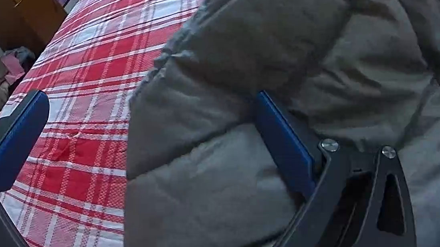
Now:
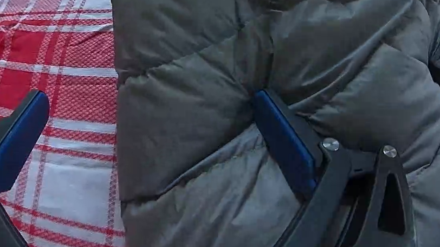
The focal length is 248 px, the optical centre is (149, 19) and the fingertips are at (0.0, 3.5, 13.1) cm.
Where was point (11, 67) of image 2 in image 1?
[75, 168]
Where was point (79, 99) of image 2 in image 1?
[124, 194]
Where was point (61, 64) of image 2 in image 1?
[112, 167]
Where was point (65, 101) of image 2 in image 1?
[115, 195]
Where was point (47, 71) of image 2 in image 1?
[102, 172]
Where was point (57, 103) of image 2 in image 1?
[109, 196]
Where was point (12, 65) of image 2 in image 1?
[76, 166]
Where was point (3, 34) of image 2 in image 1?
[69, 140]
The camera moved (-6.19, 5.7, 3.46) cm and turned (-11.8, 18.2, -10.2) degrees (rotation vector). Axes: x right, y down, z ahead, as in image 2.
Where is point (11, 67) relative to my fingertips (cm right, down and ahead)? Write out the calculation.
In image 1: (75, 168)
Lens distortion: too large to triangulate
Depth by eye: about 18.7 cm
Right of the camera: about -12.0 cm
Down from the camera: about 4.1 cm
Offset = (right, down, depth) - fingertips = (-12.0, 4.1, 18.7) - (0.0, 3.5, 13.1) = (-12.0, 0.6, 5.6) cm
Between the fingers? no
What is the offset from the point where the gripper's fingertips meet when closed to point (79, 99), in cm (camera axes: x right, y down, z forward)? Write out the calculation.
In image 1: (124, 194)
Lens distortion: too large to triangulate
Depth by eye: about 16.1 cm
Right of the camera: about -4.9 cm
Down from the camera: about 5.6 cm
Offset = (right, down, depth) - fingertips = (-4.9, 5.6, 16.1) - (0.0, 3.5, 13.1) = (-4.9, 2.1, 3.0) cm
Between the fingers? no
